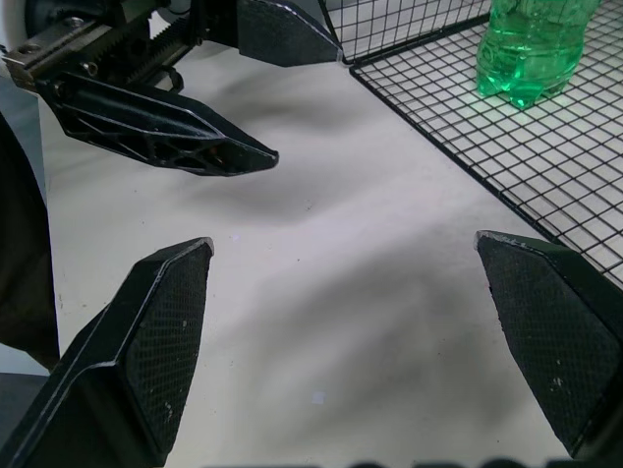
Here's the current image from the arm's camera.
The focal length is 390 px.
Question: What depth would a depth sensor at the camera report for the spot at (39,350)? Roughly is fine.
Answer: 0.82 metres.

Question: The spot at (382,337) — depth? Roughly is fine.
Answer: 0.16 metres.

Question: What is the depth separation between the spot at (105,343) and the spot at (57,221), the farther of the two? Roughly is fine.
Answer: 0.17 metres.

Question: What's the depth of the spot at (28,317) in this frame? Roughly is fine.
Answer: 0.74 metres.

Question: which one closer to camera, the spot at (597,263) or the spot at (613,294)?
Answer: The spot at (613,294).

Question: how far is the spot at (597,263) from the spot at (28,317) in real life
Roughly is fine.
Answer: 0.89 metres.

